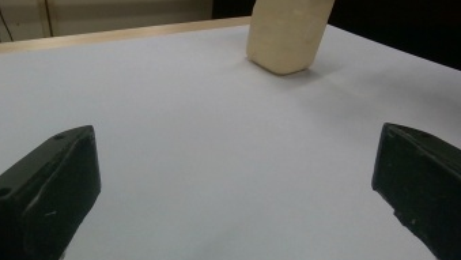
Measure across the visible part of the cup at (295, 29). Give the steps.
Real span ≈ 9.4 cm
Endpoints: (252, 19), (321, 36)
Span in pixels = sqrt((321 - 252)^2 + (36 - 19)^2) = 71 px
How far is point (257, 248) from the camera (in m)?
0.187
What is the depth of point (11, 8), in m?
1.232
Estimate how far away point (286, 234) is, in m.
0.198
